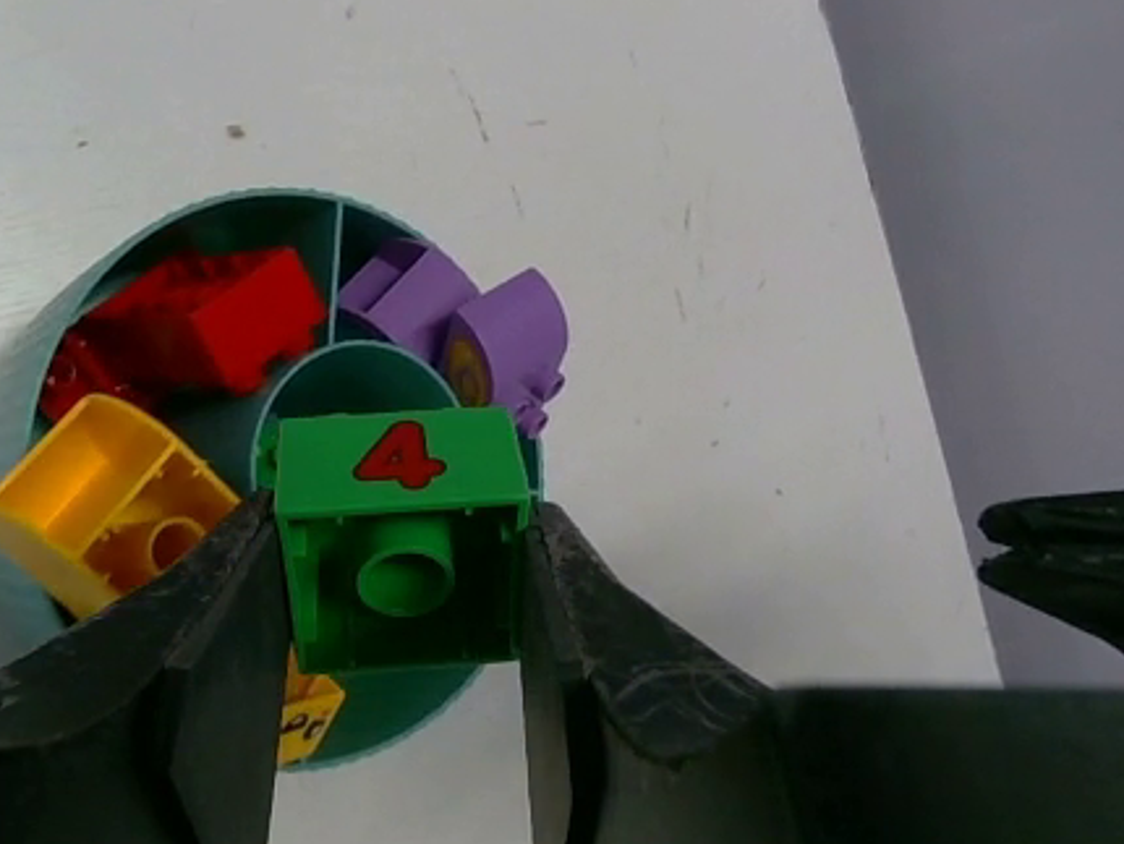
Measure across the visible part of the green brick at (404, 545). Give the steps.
Real size: about 3.5 cm
Edges: (397, 414), (412, 665)
Size in pixels = sqrt((412 - 397)^2 + (665 - 414)^2) = 251 px
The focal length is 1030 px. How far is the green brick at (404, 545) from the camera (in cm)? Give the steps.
Distance = focal length * real size / size in pixels = 1030 * 3.5 / 251 = 14.4 cm
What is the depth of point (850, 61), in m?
0.64
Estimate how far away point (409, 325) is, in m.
0.27
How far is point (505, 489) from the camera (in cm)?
13.0
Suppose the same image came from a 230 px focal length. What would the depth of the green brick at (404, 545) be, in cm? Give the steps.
Distance = focal length * real size / size in pixels = 230 * 3.5 / 251 = 3.2 cm
